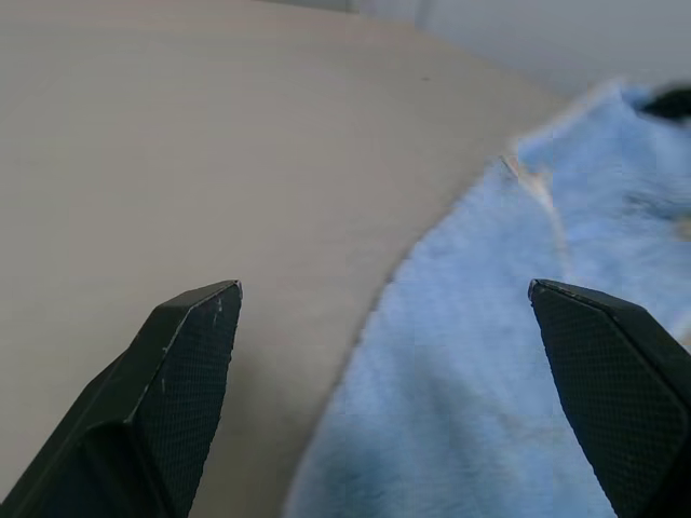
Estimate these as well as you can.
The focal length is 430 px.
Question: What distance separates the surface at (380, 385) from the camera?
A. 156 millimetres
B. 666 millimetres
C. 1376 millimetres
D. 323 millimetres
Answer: A

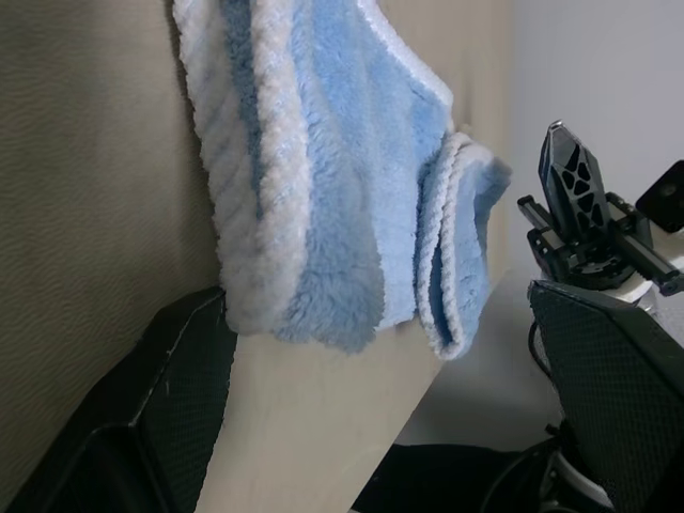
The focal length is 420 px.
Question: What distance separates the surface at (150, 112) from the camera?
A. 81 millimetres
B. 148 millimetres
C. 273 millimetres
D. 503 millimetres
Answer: A

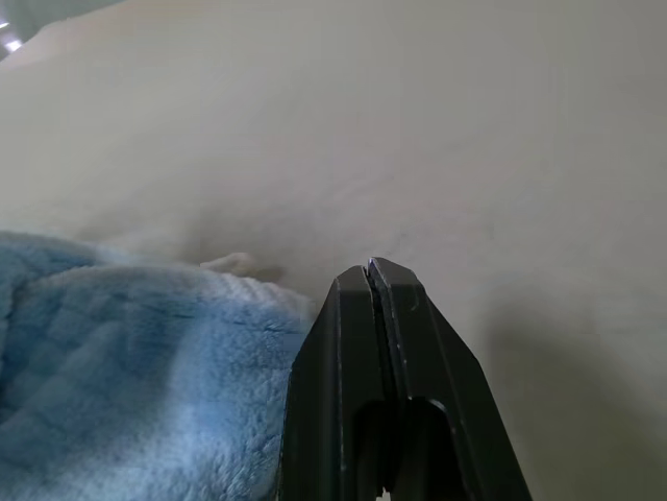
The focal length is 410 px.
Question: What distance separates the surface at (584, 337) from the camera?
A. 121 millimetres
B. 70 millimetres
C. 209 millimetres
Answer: A

